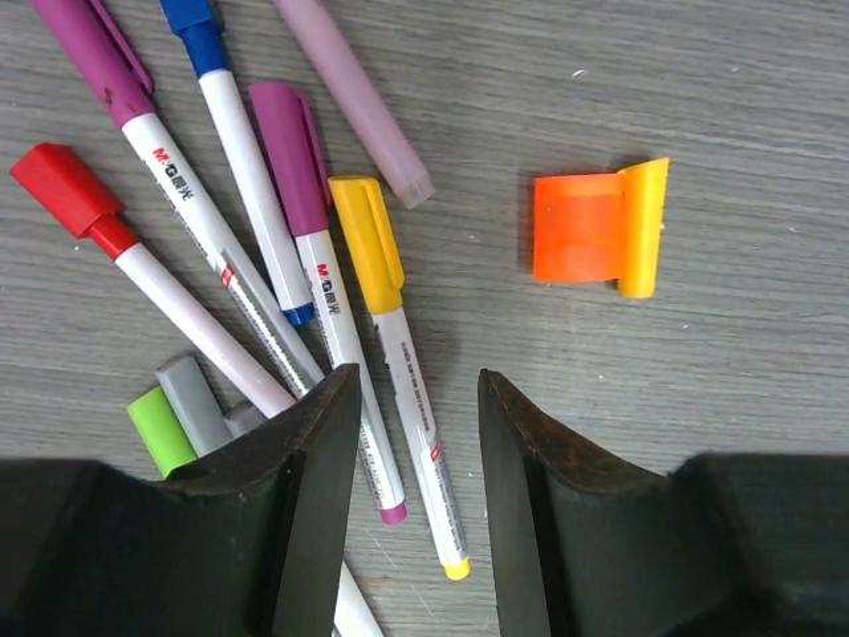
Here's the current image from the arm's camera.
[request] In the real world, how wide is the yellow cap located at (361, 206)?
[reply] 13 mm.
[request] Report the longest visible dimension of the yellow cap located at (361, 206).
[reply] 39 mm.
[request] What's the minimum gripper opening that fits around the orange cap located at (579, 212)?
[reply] 27 mm.
